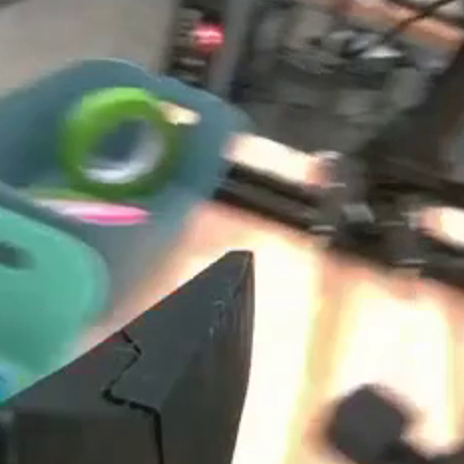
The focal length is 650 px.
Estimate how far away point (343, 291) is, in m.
0.671
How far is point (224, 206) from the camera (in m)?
0.735
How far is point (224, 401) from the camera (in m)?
0.082
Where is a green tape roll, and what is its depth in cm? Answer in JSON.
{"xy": [126, 178], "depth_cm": 67.0}
